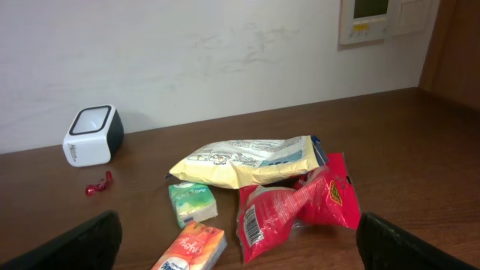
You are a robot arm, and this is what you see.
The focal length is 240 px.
1. The orange box located at column 196, row 250 - up or down from the tool axis in the wrist image?
down
